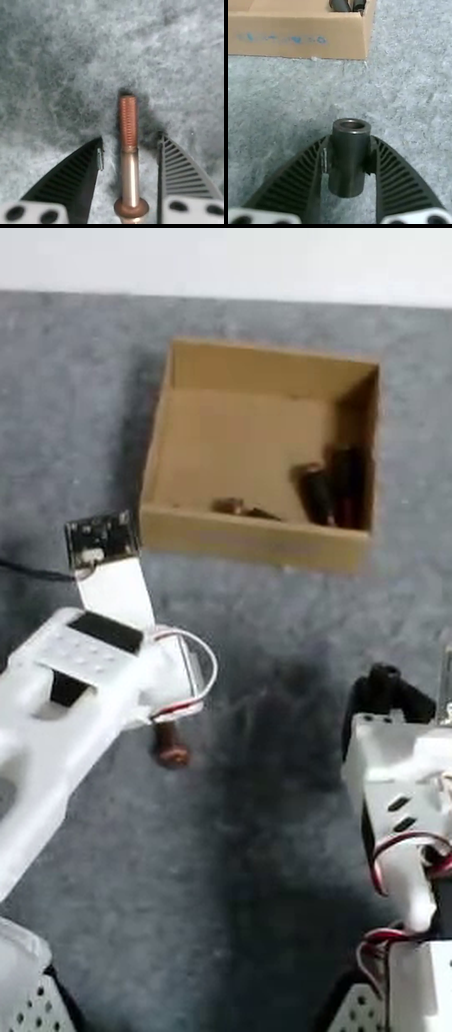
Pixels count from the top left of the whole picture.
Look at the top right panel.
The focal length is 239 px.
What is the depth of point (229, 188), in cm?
17.3
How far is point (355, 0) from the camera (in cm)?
24.7
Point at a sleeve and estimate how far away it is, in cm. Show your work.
Location: (349, 161)
Edge pixels: (348, 118), (348, 197)
Apparent span = 197 - 118 = 79 px
Real span ≈ 4.1 cm
Depth = focal length · real span / apparent span = 239 · 4.1 / 79 = 12.4 cm
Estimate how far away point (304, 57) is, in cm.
23.1
